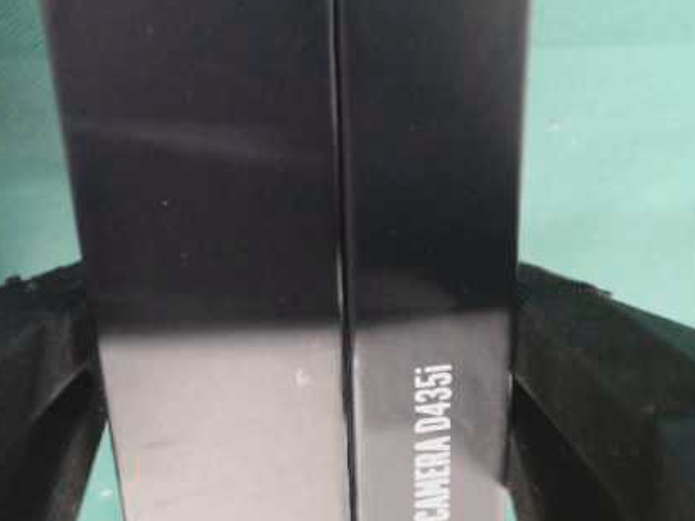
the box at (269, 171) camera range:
118 mm
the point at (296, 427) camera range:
136 mm
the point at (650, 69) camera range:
290 mm
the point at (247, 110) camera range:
114 mm
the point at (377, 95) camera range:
115 mm
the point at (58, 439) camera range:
138 mm
